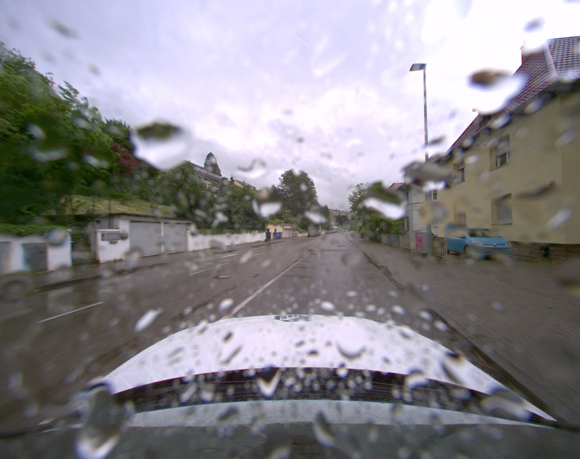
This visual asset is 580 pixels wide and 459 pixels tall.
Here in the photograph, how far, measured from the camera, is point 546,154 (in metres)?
9.54

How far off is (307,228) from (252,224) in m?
42.4

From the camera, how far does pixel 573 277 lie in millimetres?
6513

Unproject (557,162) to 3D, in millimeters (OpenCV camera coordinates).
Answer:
(10543, -2606, 9060)

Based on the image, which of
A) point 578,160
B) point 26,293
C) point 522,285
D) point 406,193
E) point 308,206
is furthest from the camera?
point 308,206

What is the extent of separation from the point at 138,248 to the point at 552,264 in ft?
64.1

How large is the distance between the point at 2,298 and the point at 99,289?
5.40 meters

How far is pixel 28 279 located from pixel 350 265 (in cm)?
1184

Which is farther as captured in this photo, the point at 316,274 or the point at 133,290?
the point at 133,290

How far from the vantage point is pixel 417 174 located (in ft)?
87.0

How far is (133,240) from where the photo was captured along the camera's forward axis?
13.2m

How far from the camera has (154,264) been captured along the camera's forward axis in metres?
11.4

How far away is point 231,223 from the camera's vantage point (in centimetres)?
2542

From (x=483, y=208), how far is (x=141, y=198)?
37.3 m

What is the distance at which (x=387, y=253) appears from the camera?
13.8 meters

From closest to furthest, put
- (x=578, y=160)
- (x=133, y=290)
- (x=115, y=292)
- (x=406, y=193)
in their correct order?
(x=578, y=160) < (x=115, y=292) < (x=133, y=290) < (x=406, y=193)

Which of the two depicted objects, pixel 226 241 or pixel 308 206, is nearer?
pixel 226 241

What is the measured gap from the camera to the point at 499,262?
368 inches

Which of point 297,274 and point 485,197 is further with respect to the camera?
point 485,197

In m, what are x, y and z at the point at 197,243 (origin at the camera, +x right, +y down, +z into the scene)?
(-7.70, 1.18, 18.98)

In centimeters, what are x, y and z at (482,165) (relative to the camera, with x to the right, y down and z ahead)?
(1133, -373, 1356)

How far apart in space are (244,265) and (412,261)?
24.6ft

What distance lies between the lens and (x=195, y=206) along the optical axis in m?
19.1
